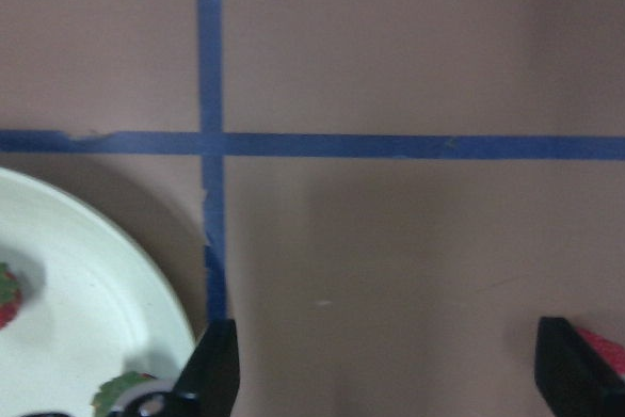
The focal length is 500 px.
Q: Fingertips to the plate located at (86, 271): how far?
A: My estimate: 0.142m.
